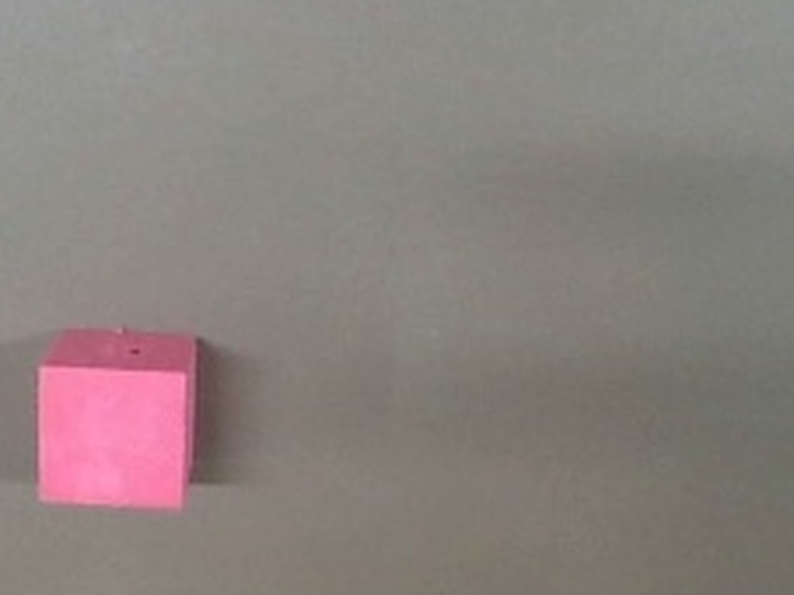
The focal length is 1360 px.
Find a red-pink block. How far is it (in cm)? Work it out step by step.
Pixel: (110, 386)
Opposite edges: (110, 506), (121, 331)
Span in pixels = sqrt((121 - 110)^2 + (506 - 331)^2) = 175 px
Real span: about 7.5 cm
Distance = focal length * real span / span in pixels = 1360 * 7.5 / 175 = 58.3 cm
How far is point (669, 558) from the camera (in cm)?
63.6
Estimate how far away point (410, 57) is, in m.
0.580
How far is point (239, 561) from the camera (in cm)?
63.2
